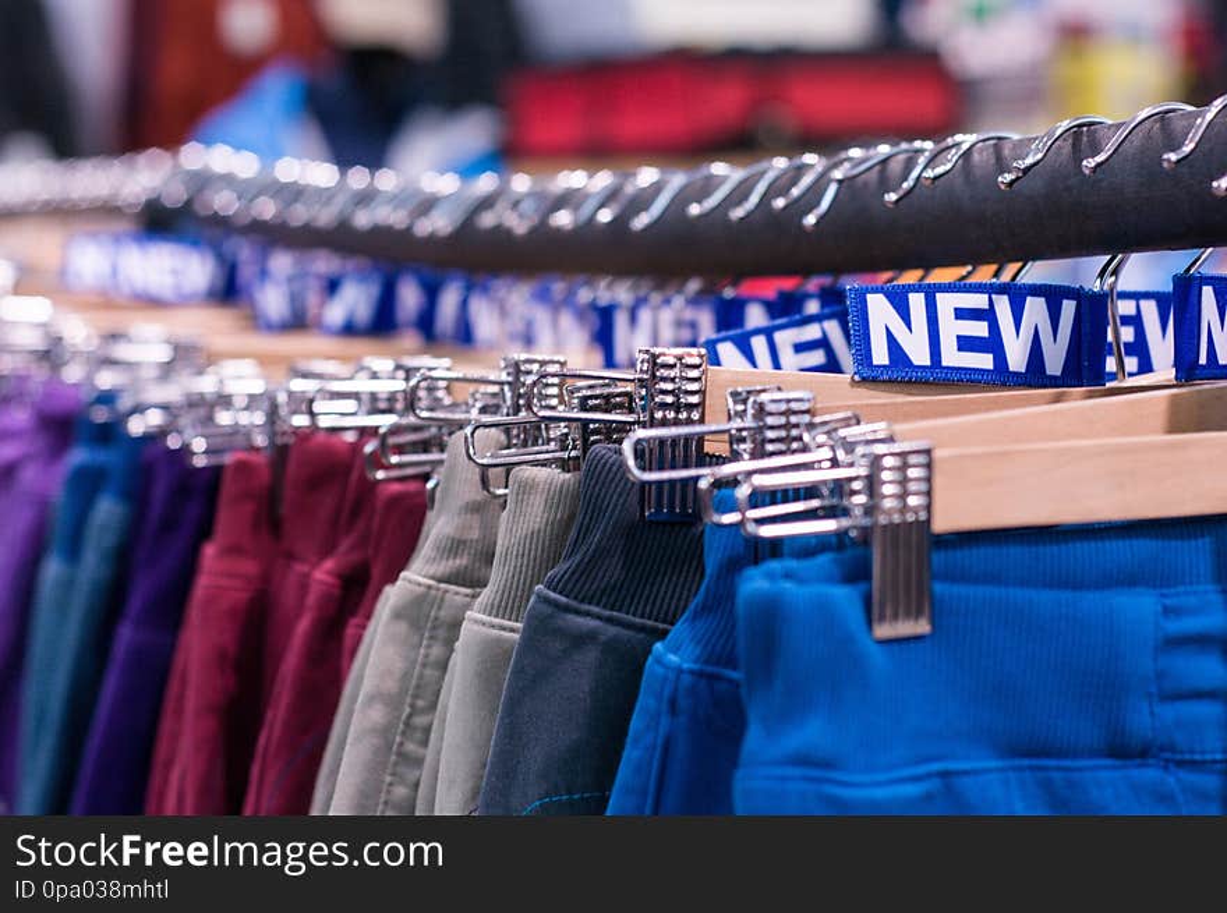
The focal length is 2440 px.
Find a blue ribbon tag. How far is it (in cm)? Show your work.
Pixel: (979, 335)
Endpoints: (851, 329), (1102, 338)
Size in the image = sqrt((1102 - 851)**2 + (338 - 329)**2) = 251 px
True size ~ 8.3 cm
Depth = focal length * true size / size in the image = 2440 * 8.3 / 251 = 80.7 cm
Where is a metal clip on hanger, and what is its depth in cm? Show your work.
Pixel: (872, 520)
Endpoints: (819, 470), (932, 629)
Size in the image = sqrt((932 - 819)**2 + (629 - 470)**2) = 195 px
True size ~ 5.6 cm
Depth = focal length * true size / size in the image = 2440 * 5.6 / 195 = 70.1 cm
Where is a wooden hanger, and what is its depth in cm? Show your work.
Pixel: (911, 397)
Endpoints: (706, 397), (1174, 385)
Size in the image = sqrt((1174 - 706)**2 + (397 - 385)**2) = 468 px
True size ~ 15.2 cm
Depth = focal length * true size / size in the image = 2440 * 15.2 / 468 = 79.2 cm
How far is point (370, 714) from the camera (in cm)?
89.4
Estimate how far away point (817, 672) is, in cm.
68.9
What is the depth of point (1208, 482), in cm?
73.1
